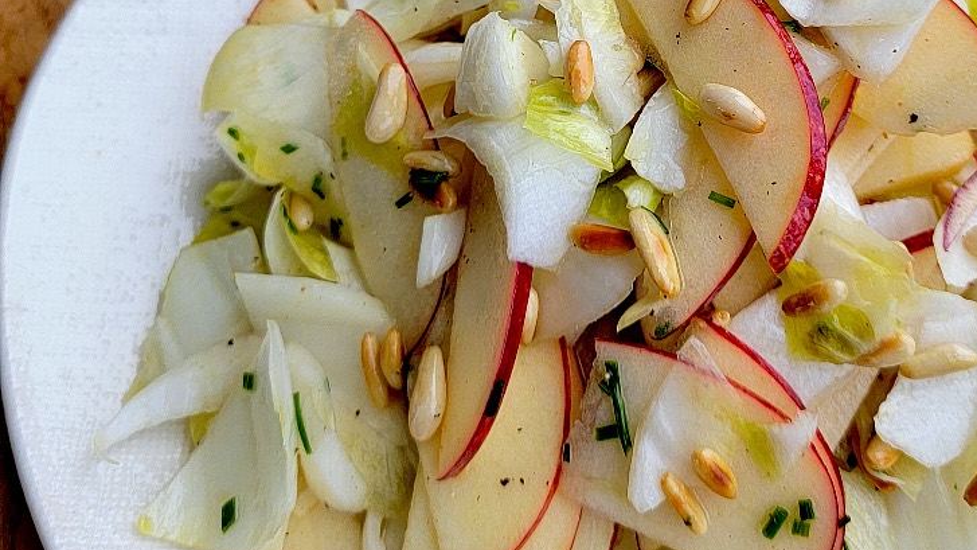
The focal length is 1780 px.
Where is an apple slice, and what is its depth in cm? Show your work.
Position in the image: (379, 172)
Endpoints: (355, 14), (410, 347)
Span in pixels = sqrt((410 - 355)^2 + (347 - 14)^2) = 338 px
True span ≈ 6.7 cm
Distance = focal length * true span / span in pixels = 1780 * 6.7 / 338 = 35.3 cm
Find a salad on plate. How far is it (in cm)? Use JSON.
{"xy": [682, 288], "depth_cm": 33.3}
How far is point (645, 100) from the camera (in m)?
0.35
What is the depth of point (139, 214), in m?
0.37
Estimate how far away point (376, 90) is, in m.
0.35
